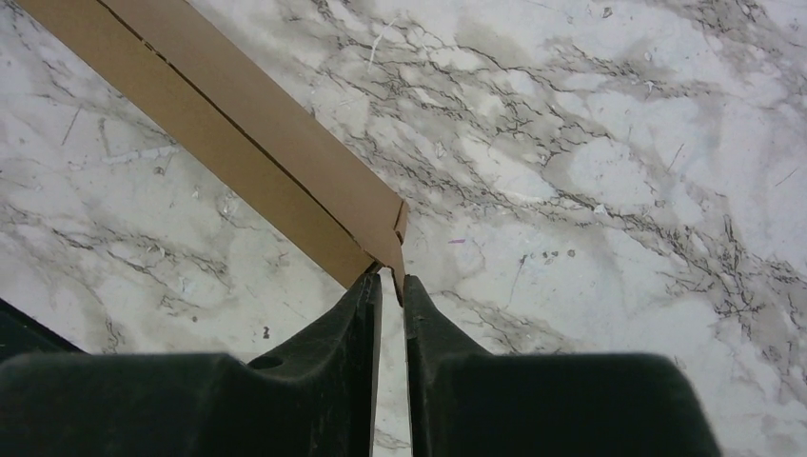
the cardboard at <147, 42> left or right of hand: left
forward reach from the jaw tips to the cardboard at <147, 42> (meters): 0.068
